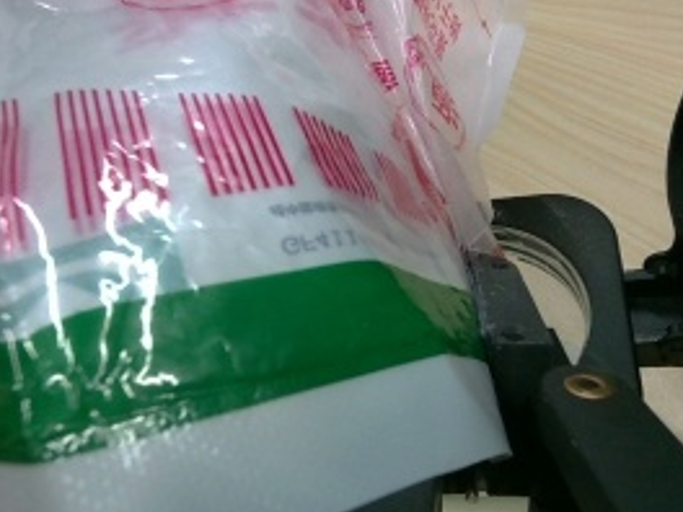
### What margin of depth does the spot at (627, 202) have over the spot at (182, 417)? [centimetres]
17.5

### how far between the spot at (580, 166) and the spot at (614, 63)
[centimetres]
8.5

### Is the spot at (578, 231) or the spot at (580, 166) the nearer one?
spot at (578, 231)

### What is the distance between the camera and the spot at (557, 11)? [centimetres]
34.7

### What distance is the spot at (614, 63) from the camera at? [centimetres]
29.6

